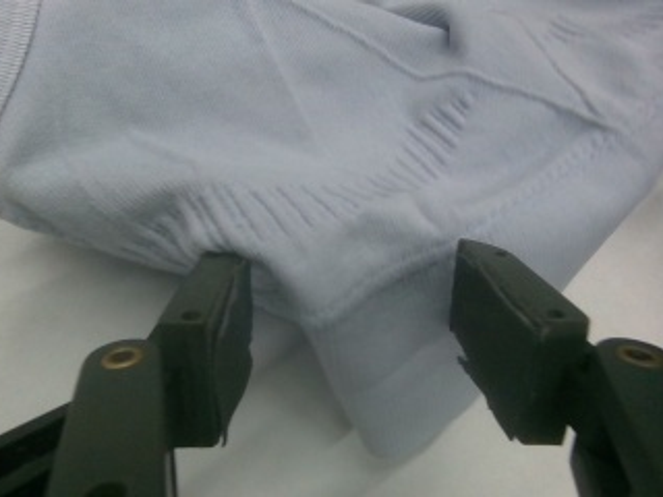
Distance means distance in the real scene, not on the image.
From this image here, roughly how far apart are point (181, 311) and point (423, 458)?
0.107 meters

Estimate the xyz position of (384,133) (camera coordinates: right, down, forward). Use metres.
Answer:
(0.015, -0.032, 0.127)

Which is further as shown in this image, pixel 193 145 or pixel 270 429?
pixel 270 429

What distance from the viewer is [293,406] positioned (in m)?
0.139

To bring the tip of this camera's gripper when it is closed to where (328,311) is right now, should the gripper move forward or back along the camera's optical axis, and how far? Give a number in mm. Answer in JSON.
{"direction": "back", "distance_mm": 19}

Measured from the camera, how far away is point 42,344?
0.407 feet

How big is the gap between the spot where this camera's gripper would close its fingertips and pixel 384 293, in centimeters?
1.7

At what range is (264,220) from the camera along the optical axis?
0.095 meters

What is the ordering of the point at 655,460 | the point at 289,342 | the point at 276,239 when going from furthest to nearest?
the point at 289,342 → the point at 276,239 → the point at 655,460

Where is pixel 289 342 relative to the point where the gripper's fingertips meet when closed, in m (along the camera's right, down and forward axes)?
(-0.018, 0.024, 0.035)

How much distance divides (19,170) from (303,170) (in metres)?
0.060

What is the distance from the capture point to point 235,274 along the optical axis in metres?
0.085

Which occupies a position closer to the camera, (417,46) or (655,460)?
(655,460)

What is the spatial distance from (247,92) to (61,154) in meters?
0.046

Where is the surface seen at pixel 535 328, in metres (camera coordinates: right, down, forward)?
(0.032, 0.012, 0.072)

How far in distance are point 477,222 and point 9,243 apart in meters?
0.138

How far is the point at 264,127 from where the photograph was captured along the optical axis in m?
0.113

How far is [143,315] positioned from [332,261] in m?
0.074

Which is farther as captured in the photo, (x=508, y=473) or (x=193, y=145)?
(x=508, y=473)

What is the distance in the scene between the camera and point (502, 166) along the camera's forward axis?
13.0 cm

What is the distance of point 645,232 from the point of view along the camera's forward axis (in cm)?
24.3

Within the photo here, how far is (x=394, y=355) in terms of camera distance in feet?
0.348

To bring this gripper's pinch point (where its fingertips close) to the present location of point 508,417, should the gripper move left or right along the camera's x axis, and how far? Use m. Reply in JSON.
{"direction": "right", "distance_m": 0.026}

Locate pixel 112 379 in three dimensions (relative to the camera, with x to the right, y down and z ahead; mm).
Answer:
(-30, 18, 61)

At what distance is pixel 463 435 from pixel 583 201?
0.277 feet

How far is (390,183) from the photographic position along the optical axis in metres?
0.114

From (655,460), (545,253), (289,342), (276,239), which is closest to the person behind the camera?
(655,460)
